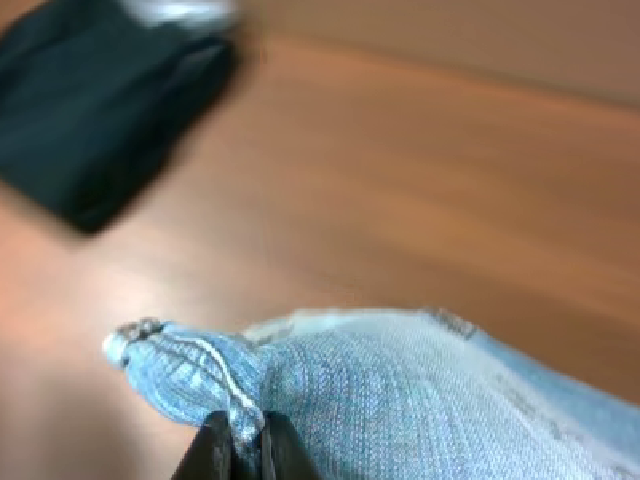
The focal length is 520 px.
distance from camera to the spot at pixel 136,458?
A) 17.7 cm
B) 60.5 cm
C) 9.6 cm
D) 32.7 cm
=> D
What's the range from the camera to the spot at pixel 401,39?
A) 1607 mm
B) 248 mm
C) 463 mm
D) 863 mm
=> C
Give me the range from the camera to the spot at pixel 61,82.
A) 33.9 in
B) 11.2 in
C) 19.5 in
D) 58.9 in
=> C
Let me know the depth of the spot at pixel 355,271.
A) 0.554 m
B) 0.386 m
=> B
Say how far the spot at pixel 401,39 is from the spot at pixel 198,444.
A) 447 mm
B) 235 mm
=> A
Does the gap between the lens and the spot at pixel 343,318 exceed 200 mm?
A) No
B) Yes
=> B
